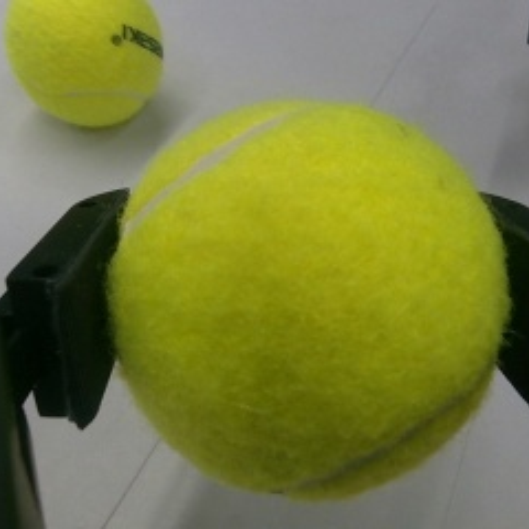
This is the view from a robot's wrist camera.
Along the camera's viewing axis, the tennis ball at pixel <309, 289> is 7 cm out.
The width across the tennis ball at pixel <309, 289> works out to 7 cm.
